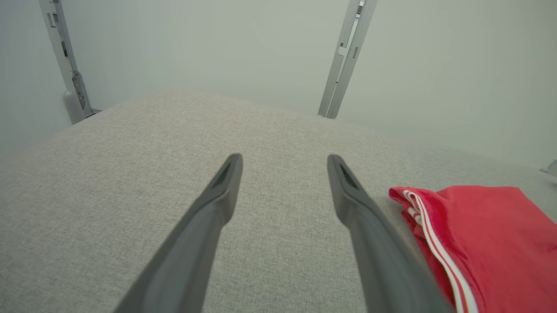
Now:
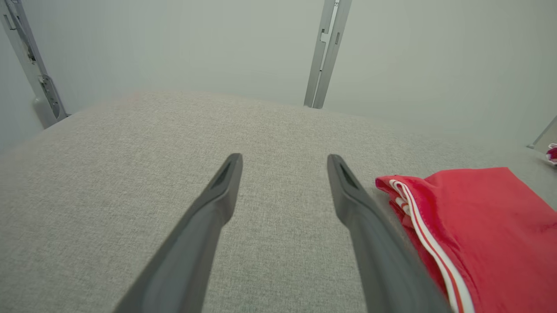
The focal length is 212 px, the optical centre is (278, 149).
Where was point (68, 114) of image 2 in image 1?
[93, 108]
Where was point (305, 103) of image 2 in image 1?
[319, 113]
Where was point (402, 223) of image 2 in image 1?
[413, 232]
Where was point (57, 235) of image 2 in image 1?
[97, 217]
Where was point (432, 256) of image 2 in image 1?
[442, 264]
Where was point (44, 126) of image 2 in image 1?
[73, 118]
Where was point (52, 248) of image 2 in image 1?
[92, 229]
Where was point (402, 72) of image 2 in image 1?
[417, 89]
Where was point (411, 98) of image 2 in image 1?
[426, 114]
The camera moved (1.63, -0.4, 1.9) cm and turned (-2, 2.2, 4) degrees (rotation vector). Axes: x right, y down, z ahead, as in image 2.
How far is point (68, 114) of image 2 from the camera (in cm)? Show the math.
In image 1: (93, 108)
Lens distortion: too large to triangulate
Estimated depth ~ 86.9 cm
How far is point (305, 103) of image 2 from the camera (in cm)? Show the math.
In image 1: (319, 113)
Lens distortion: small
With the camera's turn undone = (319, 113) rotated by (2, -2.2, -4) degrees = (308, 103)
Disparity in x = 308 - 305 = 3 px, too small to triangulate
Estimated depth ~ 80.4 cm
